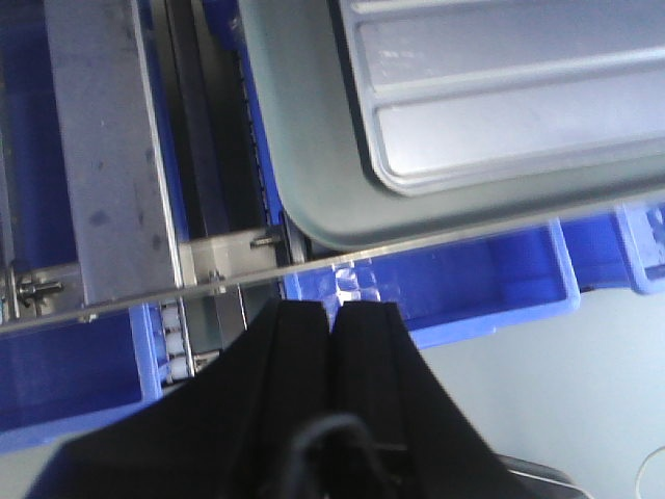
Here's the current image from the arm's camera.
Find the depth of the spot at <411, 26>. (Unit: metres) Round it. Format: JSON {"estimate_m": 0.23}
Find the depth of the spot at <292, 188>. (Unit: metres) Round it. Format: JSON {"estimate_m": 0.22}
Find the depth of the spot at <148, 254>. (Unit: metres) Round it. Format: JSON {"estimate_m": 0.21}
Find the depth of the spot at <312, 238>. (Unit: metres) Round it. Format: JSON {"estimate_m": 0.22}
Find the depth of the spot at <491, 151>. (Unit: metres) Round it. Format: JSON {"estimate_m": 0.22}
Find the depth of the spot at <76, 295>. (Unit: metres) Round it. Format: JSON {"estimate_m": 0.21}
